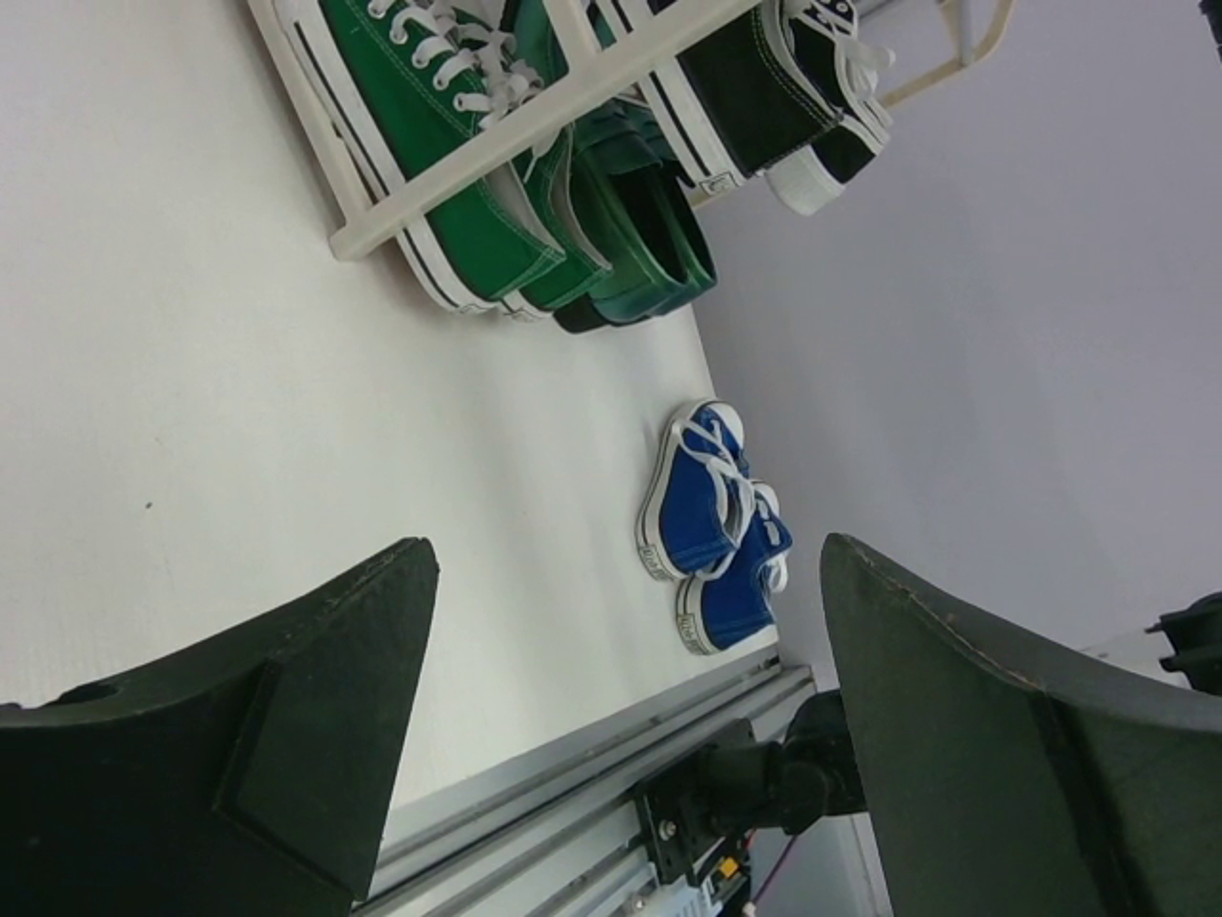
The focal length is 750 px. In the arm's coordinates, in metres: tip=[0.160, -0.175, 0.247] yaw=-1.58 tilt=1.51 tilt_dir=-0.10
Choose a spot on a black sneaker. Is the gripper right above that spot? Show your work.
Black sneaker: at (736, 104)
Spot straight below the gripper: (77, 724)
Gap right in the picture ≈ 0.094 m
Gap up in the picture ≈ 0.292 m
Picture right, in the arm's axes = (cos(yaw), sin(yaw)) = (cos(-1.58), sin(-1.58)) = (-0.009, -1.000)
Picture up, in the arm's axes = (-sin(yaw), cos(yaw)) = (1.000, -0.009)
Move = gap right × picture right + gap up × picture up = 0.094 × (-0.009, -1.000) + 0.292 × (1.000, -0.009) = (0.291, -0.097) m
Target = tip + move = (0.160, -0.175) + (0.291, -0.097) = (0.451, -0.272) m
Distance to move = √(0.291² + (-0.097)²) = 0.307 m
Lined up (within 0.02 m)? 0.307 ≥ 0.02, so no
